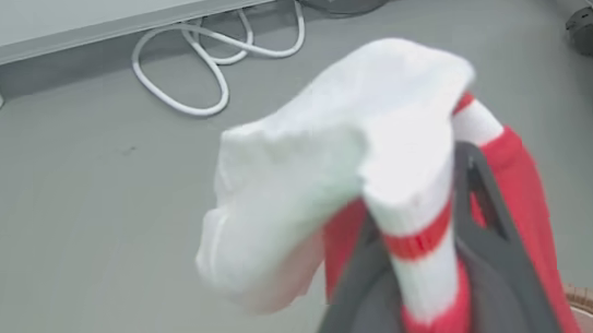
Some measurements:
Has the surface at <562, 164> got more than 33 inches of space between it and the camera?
no
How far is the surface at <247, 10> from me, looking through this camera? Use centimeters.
Maybe 71.4 centimeters.
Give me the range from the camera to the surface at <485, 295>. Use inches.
Roughly 2.6 inches.
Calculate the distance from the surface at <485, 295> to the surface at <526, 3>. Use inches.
Around 28.9 inches, point to point.
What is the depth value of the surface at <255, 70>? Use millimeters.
656 millimeters or so.
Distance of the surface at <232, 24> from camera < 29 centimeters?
no
